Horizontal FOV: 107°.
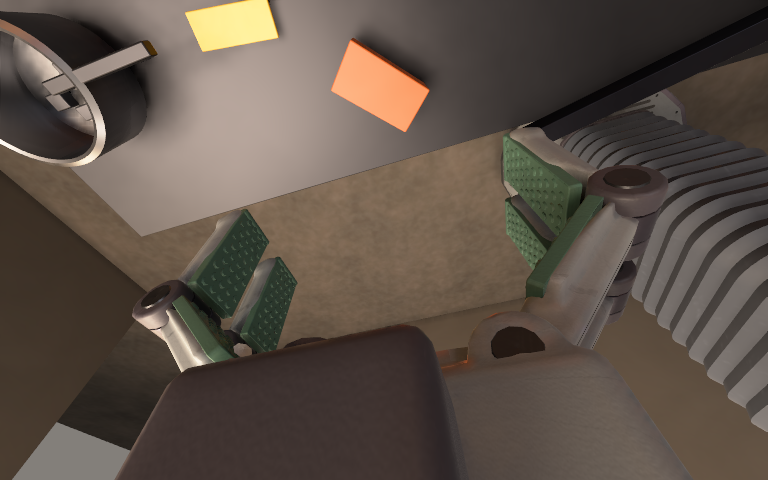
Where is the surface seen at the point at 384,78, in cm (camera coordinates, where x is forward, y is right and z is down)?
(35.0, 0.1, -19.8)

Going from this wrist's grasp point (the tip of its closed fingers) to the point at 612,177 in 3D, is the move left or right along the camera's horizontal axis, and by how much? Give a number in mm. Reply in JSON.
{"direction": "right", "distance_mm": 58}

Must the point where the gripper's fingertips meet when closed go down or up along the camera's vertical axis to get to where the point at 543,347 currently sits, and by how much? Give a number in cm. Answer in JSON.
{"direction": "down", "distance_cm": 2.6}

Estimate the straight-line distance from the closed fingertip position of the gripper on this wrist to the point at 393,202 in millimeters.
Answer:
1313

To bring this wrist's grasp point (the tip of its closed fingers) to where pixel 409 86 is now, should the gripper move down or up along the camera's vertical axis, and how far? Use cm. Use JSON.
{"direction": "up", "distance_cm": 18.2}

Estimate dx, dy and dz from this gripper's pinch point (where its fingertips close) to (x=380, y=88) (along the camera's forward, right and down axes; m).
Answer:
(0.221, -0.004, -0.180)

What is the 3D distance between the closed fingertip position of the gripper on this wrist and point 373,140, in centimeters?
34.3

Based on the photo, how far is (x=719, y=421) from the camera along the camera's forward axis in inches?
47.72

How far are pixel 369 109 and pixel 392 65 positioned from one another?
0.186 ft

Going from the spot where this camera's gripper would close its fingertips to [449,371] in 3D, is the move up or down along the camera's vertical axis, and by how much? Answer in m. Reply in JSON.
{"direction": "down", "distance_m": 0.031}

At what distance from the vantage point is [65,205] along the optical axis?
54.17 inches

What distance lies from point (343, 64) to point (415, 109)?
103 mm

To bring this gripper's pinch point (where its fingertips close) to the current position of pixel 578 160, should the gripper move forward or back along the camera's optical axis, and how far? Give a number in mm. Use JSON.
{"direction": "back", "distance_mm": 51}

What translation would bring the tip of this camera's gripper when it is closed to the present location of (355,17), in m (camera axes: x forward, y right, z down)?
(0.217, -0.035, -0.265)

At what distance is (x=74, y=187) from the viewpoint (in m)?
1.322

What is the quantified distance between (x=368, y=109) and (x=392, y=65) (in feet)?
0.188

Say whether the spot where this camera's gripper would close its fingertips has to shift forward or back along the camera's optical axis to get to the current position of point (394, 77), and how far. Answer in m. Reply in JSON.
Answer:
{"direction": "forward", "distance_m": 0.214}

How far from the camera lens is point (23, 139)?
35.6 cm

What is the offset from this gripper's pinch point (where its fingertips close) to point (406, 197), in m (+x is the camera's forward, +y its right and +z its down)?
(1.285, 0.112, -0.202)

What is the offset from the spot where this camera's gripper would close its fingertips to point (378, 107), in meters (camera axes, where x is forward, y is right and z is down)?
(0.234, -0.007, -0.162)
